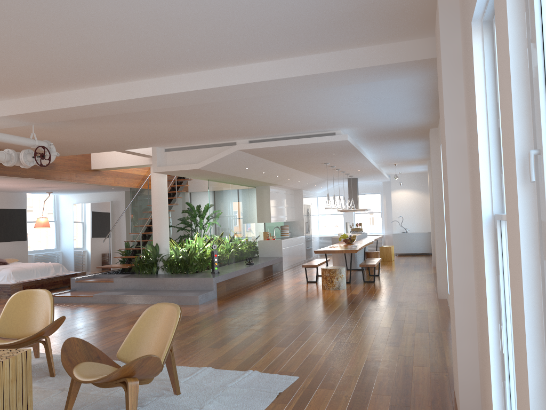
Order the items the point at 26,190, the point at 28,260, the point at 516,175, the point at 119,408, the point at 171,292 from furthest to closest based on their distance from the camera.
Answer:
1. the point at 28,260
2. the point at 26,190
3. the point at 171,292
4. the point at 119,408
5. the point at 516,175

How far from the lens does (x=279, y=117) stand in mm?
6273

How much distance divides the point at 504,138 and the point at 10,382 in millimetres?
3263

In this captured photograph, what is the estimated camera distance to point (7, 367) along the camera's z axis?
10.2 ft

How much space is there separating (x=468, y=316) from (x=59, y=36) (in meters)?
3.49

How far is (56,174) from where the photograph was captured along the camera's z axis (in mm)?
9004

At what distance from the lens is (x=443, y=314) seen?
6342 mm

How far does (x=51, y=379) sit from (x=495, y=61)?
4288mm

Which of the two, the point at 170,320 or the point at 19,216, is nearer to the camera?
the point at 170,320

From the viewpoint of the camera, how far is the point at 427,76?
4.67 metres

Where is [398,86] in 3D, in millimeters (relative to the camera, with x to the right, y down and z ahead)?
(1316, -1249, 4977)

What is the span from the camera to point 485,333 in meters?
2.52

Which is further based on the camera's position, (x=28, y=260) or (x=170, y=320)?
(x=28, y=260)

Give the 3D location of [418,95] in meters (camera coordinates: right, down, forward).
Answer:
(1.66, -1.25, 5.39)

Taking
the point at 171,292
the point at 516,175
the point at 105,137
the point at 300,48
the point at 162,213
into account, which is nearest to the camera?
the point at 516,175

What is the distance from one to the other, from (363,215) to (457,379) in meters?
14.2

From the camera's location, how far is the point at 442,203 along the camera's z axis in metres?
7.19

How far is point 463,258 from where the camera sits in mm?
2999

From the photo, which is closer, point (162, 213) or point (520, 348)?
point (520, 348)

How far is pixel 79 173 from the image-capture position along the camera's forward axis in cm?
962

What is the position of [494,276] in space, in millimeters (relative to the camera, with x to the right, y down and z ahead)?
(1112, 361, 2380)

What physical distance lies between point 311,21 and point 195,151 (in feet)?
16.3

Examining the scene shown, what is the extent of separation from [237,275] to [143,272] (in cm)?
194
